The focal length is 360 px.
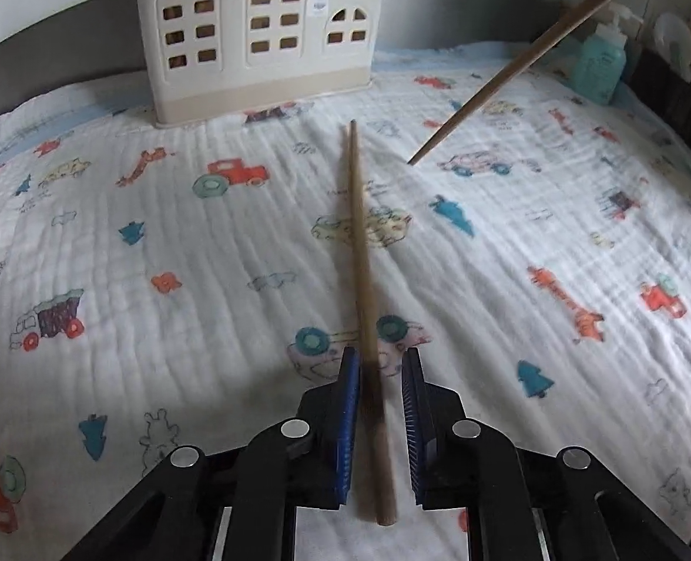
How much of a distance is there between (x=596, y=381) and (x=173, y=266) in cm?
20.6

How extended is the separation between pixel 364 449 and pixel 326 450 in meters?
0.050

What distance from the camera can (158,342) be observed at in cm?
13.6

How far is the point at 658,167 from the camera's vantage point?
27.8cm

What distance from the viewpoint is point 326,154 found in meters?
0.218

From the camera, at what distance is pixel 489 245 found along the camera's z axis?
7.00 inches

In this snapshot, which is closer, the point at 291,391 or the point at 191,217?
the point at 291,391

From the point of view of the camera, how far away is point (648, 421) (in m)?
0.116

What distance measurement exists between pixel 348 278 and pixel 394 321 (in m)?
0.029

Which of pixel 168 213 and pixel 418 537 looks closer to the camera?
pixel 418 537

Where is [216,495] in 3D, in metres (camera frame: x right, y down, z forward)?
(-0.029, 0.047, 0.066)

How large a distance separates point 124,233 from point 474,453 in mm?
190

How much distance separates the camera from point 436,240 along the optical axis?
6.97 inches

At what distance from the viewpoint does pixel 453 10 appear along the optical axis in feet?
1.206

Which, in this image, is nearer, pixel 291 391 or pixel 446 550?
pixel 446 550

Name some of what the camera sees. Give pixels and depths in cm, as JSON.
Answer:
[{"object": "cartoon-print white cloth", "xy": [143, 252], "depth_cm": 16.3}]

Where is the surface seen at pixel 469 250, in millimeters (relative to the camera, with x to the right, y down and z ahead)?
(62, -15, 175)

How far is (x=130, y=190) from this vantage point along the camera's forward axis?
0.192 m
